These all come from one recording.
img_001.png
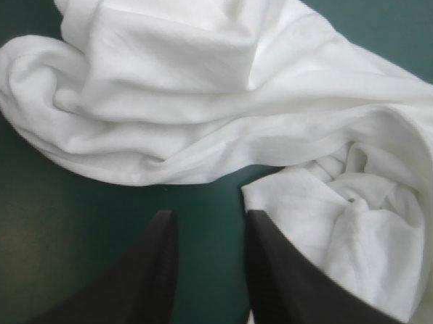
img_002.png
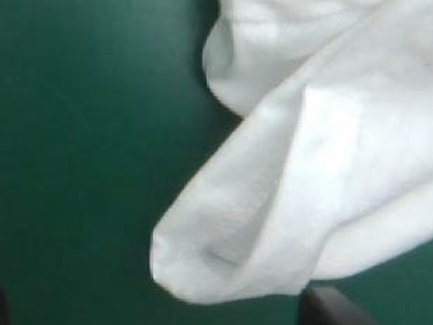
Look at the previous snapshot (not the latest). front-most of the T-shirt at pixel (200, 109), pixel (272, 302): Pixel (272, 302).
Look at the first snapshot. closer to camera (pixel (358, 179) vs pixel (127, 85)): Pixel (127, 85).
